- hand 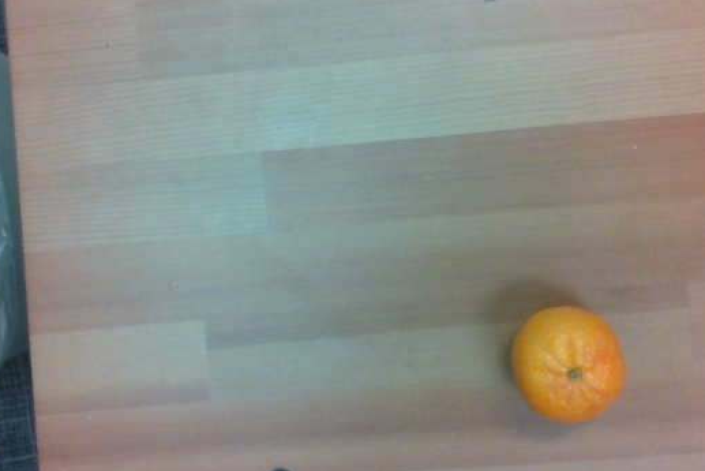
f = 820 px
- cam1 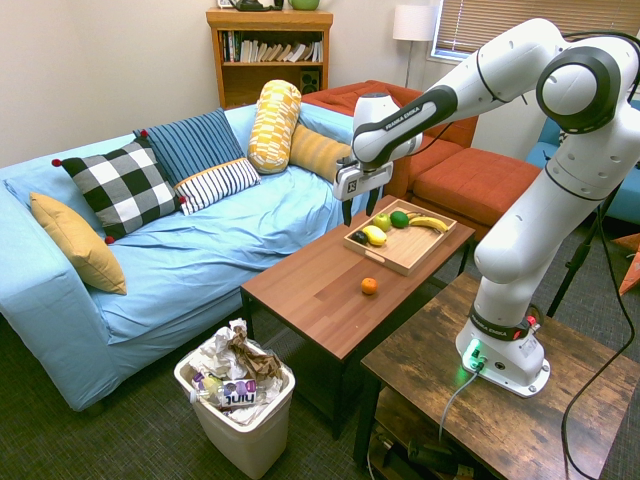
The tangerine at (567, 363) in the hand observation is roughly five centimetres across.
